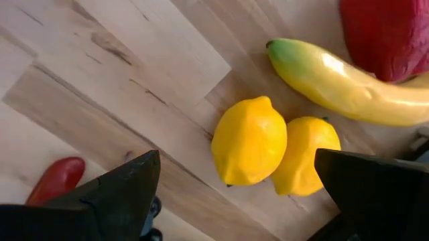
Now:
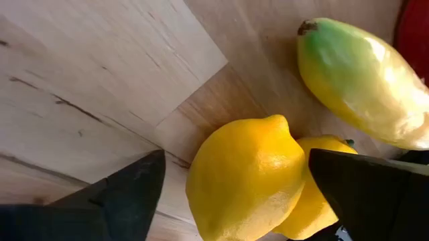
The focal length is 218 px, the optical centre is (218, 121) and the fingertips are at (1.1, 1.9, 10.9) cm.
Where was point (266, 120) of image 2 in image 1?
[255, 99]
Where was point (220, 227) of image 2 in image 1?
[227, 160]
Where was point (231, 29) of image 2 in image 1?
[231, 50]
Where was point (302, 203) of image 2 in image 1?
[288, 156]
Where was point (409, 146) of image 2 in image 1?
[378, 120]
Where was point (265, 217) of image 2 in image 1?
[256, 154]
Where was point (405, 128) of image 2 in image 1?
[356, 100]
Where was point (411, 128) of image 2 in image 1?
[360, 100]
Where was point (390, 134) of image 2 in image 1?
[344, 105]
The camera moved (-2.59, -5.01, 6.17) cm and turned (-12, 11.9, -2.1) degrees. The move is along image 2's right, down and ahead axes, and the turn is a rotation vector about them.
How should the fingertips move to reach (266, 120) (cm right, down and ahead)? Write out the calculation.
Match in image 1: (255, 99)
Lens distortion: small
With the camera's turn undone = (255, 99) rotated by (12, -11.9, 2.1) degrees = (211, 52)
Shift in y = 52 - 120 = -68 px
Pixels from centre = 52 - 121 = -69 px
Depth = (focal length * move down - pixels from centre * move ahead) / shift = (218 * (-5.01) - (-69) * 6.17) / (-68) = (-1092.18 - (-425.73)) / (-68) = -666.45 / (-68) = 9.8 cm
Right of the camera = (x - centre x) * depth / focal length = (266 - 218) * 9.8 / 218 = 2.2 cm
Down from the camera = (y - centre y) * depth / focal length = (120 - 121) * 9.8 / 218 = 0.0 cm
Offset = (right, down, depth) - fingertips = (2.2, 0.0, 9.8) - (1.1, 1.9, 10.9) = (1.1, -1.9, -1.1) cm
Between the fingers? no
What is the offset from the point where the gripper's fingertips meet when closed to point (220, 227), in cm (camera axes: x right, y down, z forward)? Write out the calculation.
Match in image 1: (227, 160)
Lens distortion: small
With the camera's turn undone = (227, 160) rotated by (12, -11.9, 2.1) degrees = (181, 113)
Shift in y = 113 - 227 = -114 px
Pixels from centre = 113 - 121 = -8 px
Depth = (focal length * move down - pixels from centre * move ahead) / shift = (218 * (-5.01) - (-8) * 6.17) / (-114) = (-1092.18 - (-49.36)) / (-114) = -1042.82 / (-114) = 9.1 cm
Right of the camera = (x - centre x) * depth / focal length = (220 - 218) * 9.1 / 218 = 0.1 cm
Down from the camera = (y - centre y) * depth / focal length = (227 - 121) * 9.1 / 218 = 4.4 cm
Offset = (right, down, depth) - fingertips = (0.1, 4.4, 9.1) - (1.1, 1.9, 10.9) = (-1.0, 2.5, -1.8) cm
Between the fingers? no
